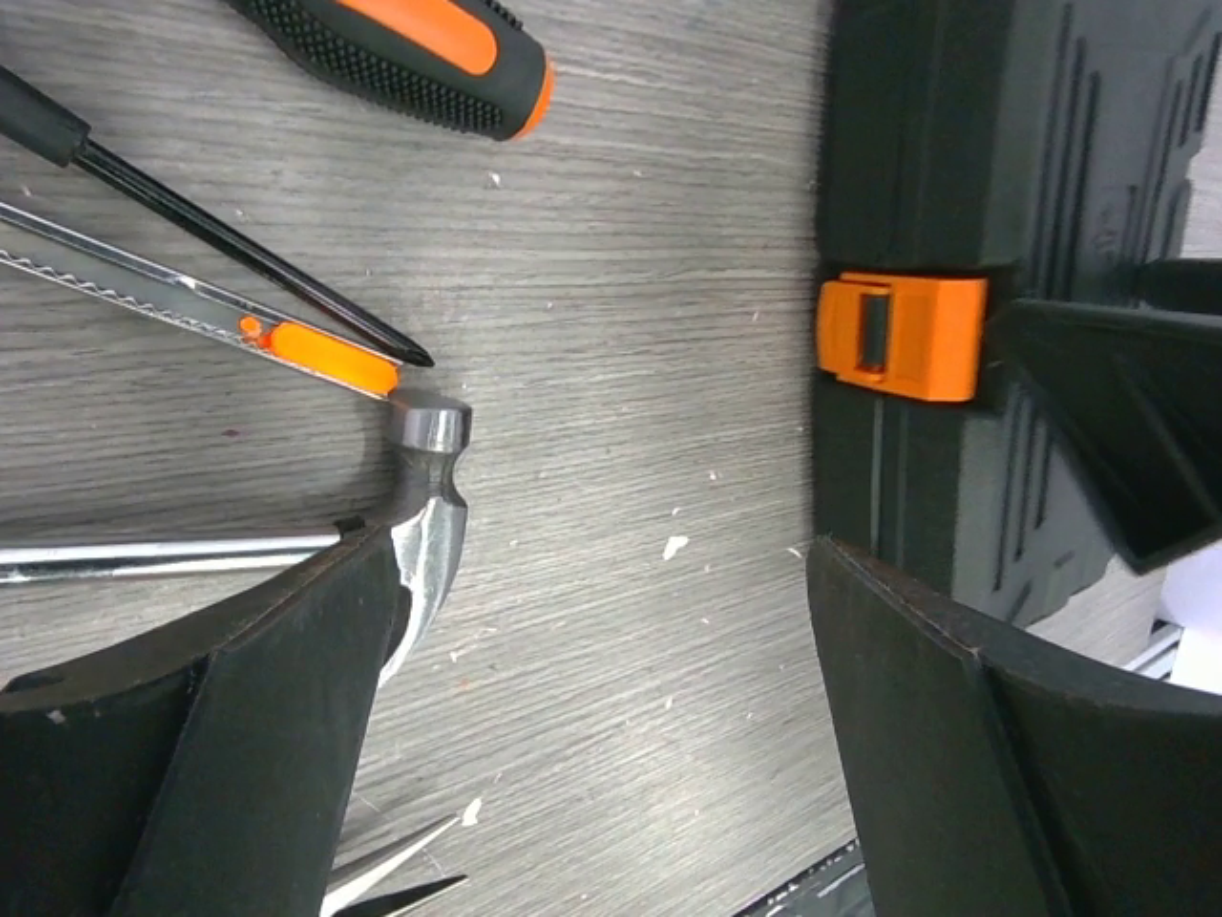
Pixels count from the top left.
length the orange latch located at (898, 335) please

Approximately 5.3cm.

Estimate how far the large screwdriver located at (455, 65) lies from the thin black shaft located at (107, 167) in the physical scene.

Approximately 6.7cm.

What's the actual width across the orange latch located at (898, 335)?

Approximately 3.6cm.

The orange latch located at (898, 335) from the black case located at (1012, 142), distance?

Approximately 6.0cm.

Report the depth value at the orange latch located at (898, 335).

Approximately 23.3cm.

